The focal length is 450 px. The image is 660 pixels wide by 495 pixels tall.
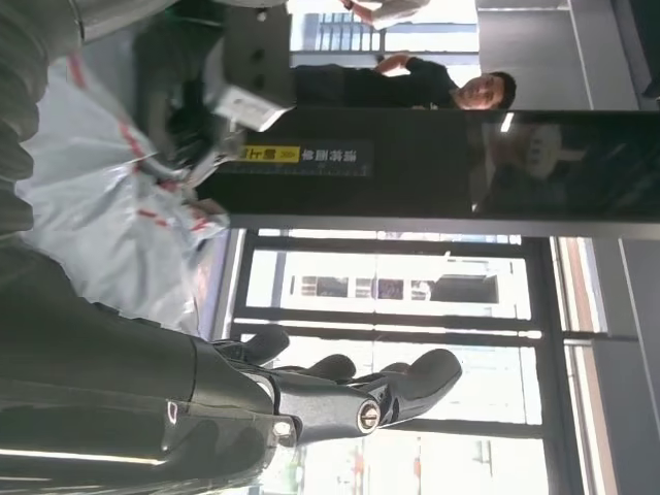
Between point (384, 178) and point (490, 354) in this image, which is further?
point (490, 354)

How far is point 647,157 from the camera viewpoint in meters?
0.461

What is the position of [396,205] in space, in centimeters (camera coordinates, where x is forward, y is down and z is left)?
(47.0, -4.4, -7.1)

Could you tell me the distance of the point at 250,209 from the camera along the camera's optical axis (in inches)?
19.06

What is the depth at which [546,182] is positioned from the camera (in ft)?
1.524

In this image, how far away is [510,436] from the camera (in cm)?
238.0

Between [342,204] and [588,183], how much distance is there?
258mm

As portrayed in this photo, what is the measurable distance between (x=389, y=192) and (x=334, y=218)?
0.065m

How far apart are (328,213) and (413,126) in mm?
145

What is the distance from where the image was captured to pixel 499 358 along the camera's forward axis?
2560mm

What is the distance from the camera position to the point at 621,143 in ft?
1.545

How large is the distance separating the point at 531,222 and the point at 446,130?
140mm

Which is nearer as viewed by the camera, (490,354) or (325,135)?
(325,135)

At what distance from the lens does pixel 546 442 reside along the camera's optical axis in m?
2.318

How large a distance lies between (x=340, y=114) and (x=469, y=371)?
7.782 ft

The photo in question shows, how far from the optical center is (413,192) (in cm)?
47.4

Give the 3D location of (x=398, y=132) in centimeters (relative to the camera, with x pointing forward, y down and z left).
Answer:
(50.6, -13.1, -7.8)

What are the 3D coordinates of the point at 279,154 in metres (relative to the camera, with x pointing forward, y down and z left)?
(0.508, -0.106, 0.056)

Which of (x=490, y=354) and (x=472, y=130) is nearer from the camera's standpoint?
(x=472, y=130)

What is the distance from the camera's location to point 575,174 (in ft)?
1.522

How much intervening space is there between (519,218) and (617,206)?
0.100 metres
